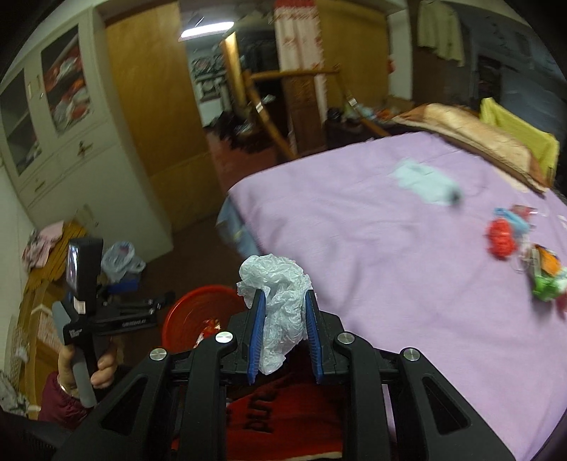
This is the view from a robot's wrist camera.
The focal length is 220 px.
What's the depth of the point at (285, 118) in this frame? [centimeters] It's 311.7 centimeters away.
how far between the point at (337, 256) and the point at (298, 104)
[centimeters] Roughly 93.9 centimeters in a straight line.
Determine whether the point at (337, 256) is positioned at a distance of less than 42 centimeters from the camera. yep
